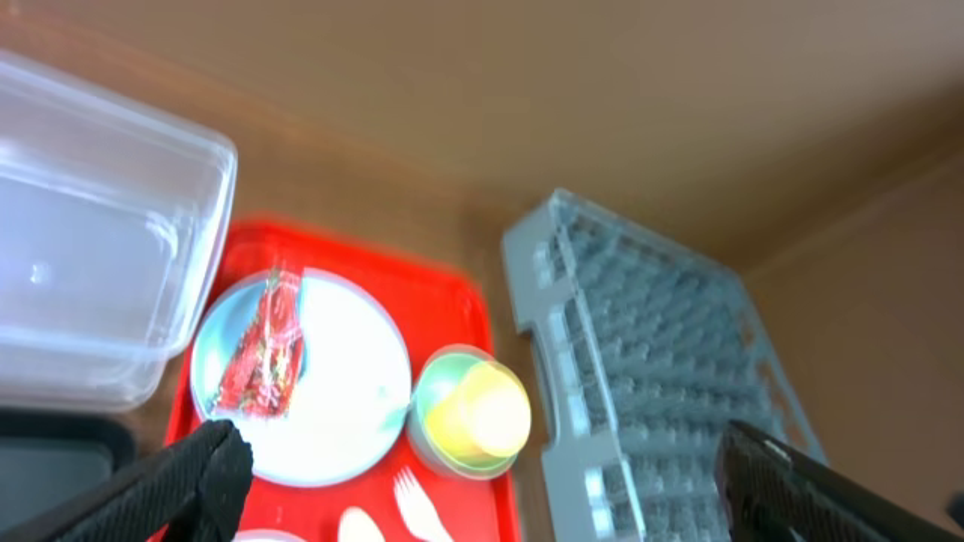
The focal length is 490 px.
**Question:** If the arm must stay on the far side of the yellow cup from the red wrapper, which side of the yellow cup should it be on, left or right?
**Answer:** right

**Question:** Would the centre of the photo get closer to the red wrapper if the red wrapper were nudged slightly rightward?
**Answer:** yes

**Question:** Which way does the black tray at (65, 452) travel if it's shoved inward, toward the photo's middle, right or left?
**Answer:** right

